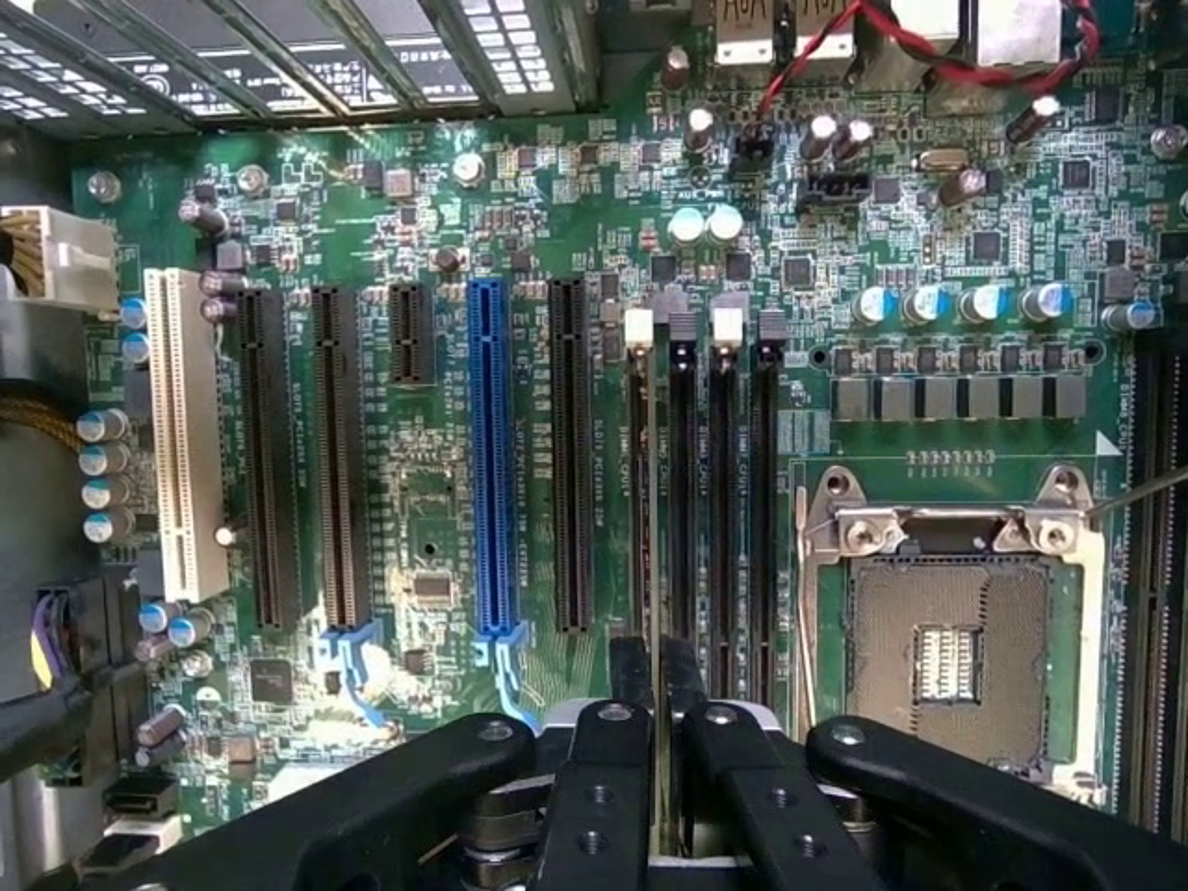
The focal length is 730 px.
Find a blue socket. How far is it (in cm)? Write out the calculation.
Pixel: (492, 448)
Endpoints: (486, 279), (498, 640)
Span in pixels = √((498 − 486)² + (640 − 279)²) = 361 px
True span ≈ 9.0 cm
Distance = focal length × true span / span in pixels = 730 × 9.0 / 361 = 18.2 cm
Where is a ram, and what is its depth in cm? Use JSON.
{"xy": [645, 559], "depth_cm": 18.9}
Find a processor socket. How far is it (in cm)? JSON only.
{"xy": [947, 650], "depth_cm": 18.6}
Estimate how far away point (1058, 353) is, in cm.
17.8
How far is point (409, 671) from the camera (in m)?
0.197
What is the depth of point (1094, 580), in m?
0.182
